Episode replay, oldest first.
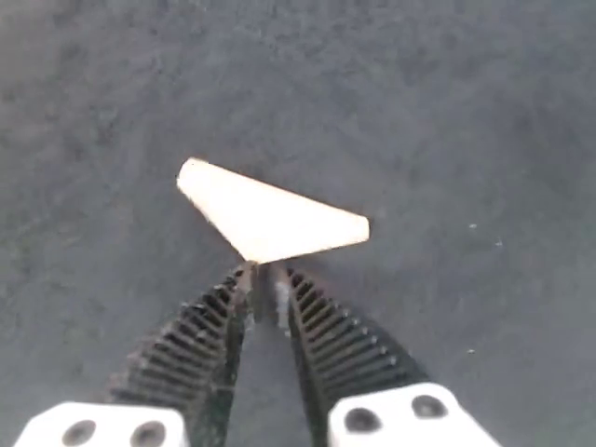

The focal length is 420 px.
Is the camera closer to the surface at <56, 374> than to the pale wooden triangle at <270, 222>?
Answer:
no
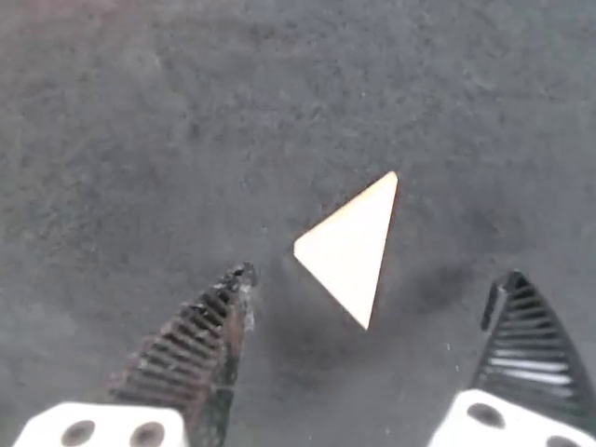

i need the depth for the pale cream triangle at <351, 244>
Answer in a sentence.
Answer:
The distance from the camera to the pale cream triangle at <351, 244> is 0.137m.
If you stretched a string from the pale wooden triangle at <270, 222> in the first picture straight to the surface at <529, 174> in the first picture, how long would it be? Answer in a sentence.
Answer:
The distance separating the pale wooden triangle at <270, 222> in the first picture and the surface at <529, 174> in the first picture is roughly 0.079m.
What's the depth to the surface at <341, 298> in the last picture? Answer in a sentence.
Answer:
The depth of the surface at <341, 298> in the last picture is 0.148m.
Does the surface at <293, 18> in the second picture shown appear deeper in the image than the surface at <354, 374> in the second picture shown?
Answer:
no
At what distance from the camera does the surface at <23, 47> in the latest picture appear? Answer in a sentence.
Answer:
Looking through the camera, the surface at <23, 47> in the latest picture is about 0.108m away.
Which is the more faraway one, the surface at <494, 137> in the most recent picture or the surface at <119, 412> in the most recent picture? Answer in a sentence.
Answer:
Seen from the camera, of the surface at <494, 137> in the most recent picture and the surface at <119, 412> in the most recent picture the further one is the surface at <494, 137> in the most recent picture.
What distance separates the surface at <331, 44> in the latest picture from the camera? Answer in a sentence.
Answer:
By my estimate, the surface at <331, 44> in the latest picture is 0.107m from the camera.
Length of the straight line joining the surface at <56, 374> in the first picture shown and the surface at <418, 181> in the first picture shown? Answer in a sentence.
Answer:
Measured point to point, the surface at <56, 374> in the first picture shown and the surface at <418, 181> in the first picture shown are 0.134m apart.
